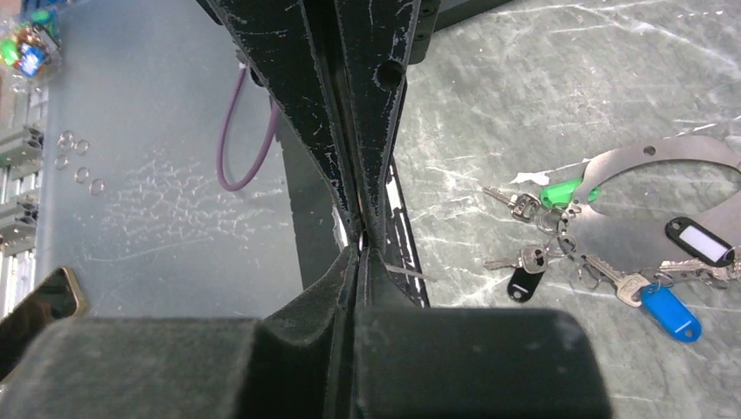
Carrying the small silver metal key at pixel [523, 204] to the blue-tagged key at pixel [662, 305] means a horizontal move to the right in the frame.
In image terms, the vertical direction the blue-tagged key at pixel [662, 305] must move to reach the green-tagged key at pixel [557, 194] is up.
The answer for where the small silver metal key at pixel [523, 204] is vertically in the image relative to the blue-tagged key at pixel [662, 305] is up.
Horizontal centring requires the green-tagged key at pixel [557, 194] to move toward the left.
